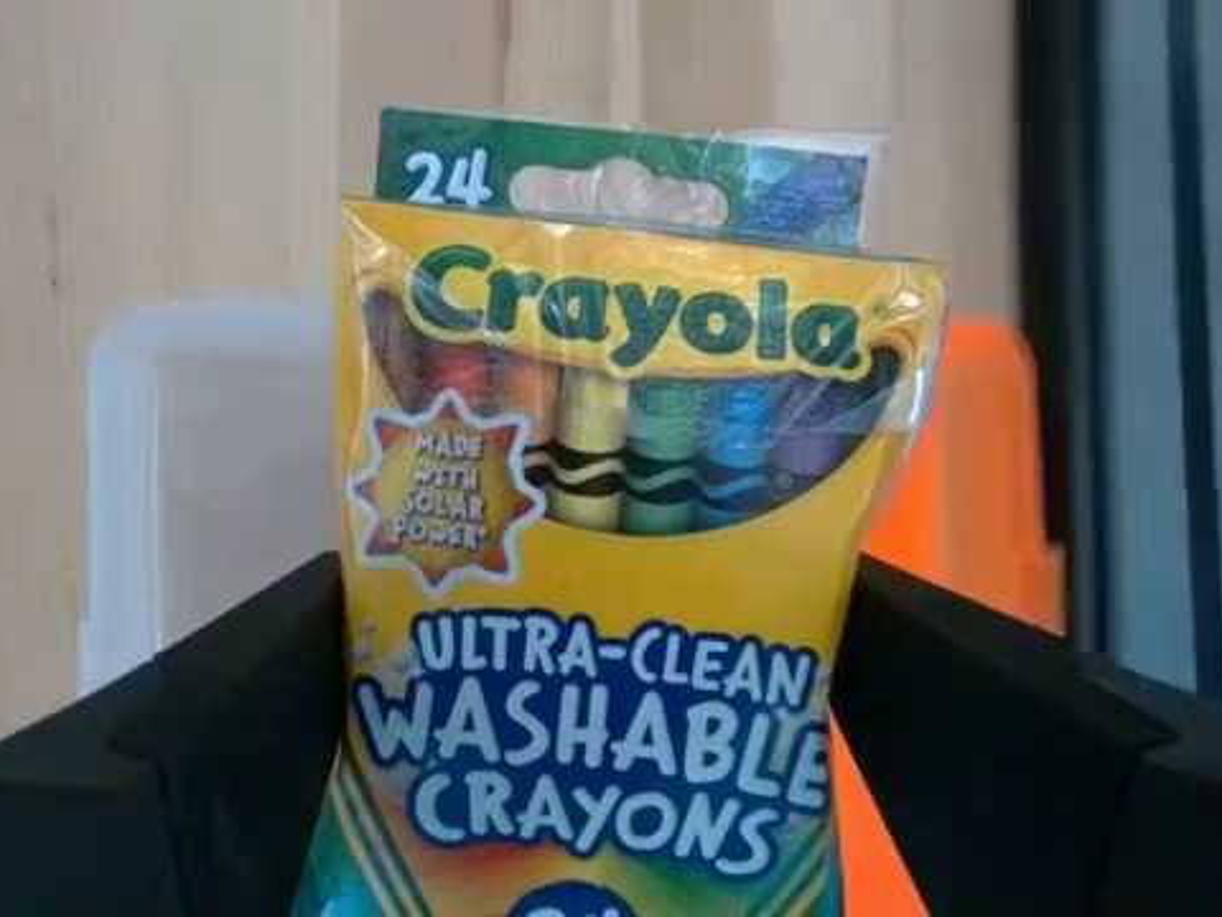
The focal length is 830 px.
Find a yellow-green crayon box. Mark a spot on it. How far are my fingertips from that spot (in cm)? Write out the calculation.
Where the fingertips would meet: pixel (577, 599), depth ≈ 10.9 cm
Yellow-green crayon box: pixel (609, 587), depth ≈ 8.7 cm
Forward = object depth - fingertip depth = 8.7 - 10.9 = -2.2 cm
Right of the fingertips ≈ 0.1 cm
Down from the fingertips ≈ -0.5 cm
Total distance = sqrt(forward^2 + right^2 + down^2) = sqrt((-2.2)^2 + 0.1^2 + (-0.5)^2) = 2.3 cm
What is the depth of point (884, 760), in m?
0.087
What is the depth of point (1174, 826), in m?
0.055
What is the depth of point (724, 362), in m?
0.088
